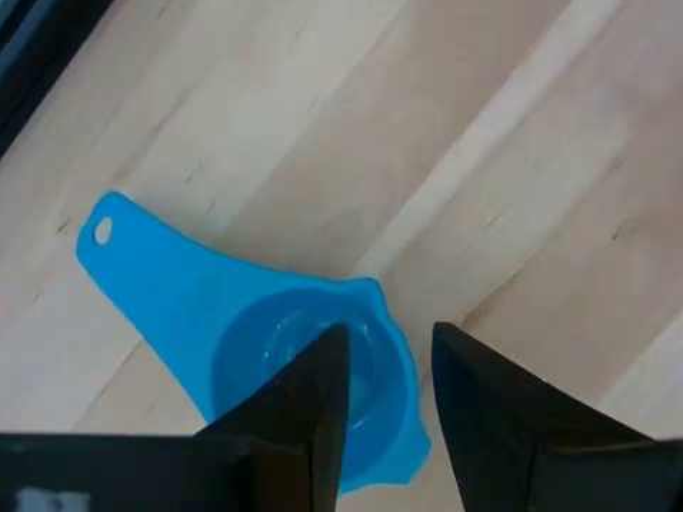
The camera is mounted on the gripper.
To grab the light blue cup at pixel (225, 313), do I steer left or right?
=> left
How far should I advance the hand so its fingertips are level with the light blue cup at pixel (225, 313)? Roughly is fine.
=> around 4 cm
